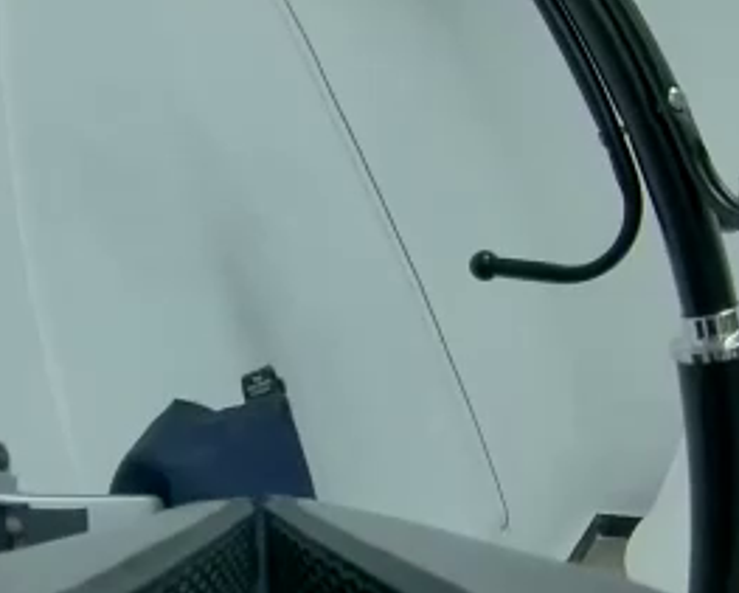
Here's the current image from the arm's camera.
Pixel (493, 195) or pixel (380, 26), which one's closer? Pixel (380, 26).
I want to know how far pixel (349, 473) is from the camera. 75 centimeters.
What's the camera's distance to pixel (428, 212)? 108 centimeters.
